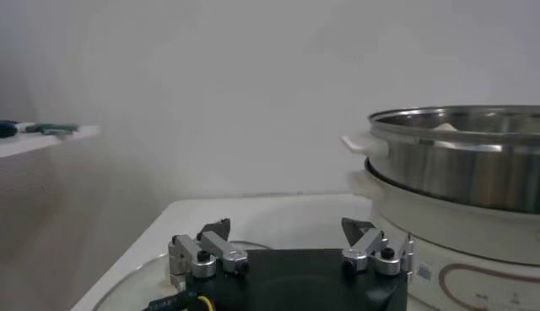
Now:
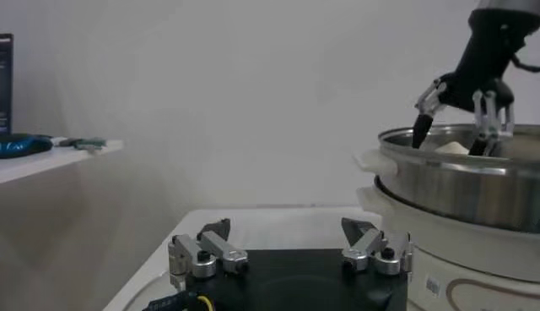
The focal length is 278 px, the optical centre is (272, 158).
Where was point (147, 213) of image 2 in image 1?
[128, 203]
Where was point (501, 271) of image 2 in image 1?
[496, 254]
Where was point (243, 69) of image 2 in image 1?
[226, 51]
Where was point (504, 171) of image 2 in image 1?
[499, 148]
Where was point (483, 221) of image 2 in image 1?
[478, 202]
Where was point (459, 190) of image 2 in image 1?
[453, 170]
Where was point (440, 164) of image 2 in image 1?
[434, 142]
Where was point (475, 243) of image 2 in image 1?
[469, 226]
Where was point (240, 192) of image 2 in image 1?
[225, 180]
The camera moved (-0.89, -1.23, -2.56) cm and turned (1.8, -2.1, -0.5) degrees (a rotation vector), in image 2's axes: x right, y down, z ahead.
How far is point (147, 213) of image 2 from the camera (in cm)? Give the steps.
Same point in image 1: (128, 203)
Lens distortion: small
Without the rotation = (128, 203) rotated by (-1.8, 2.1, 0.5) degrees = (140, 210)
Parallax in x = 140 - 147 = -7 px, too small to triangulate
Depth ~ 76.6 cm
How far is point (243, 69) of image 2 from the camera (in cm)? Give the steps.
Same point in image 1: (226, 51)
Lens distortion: small
Without the rotation = (226, 51) rotated by (-1.8, 2.1, 0.5) degrees = (238, 61)
Parallax in y = 61 - 69 = -8 px, too small to triangulate
Depth ~ 66.5 cm
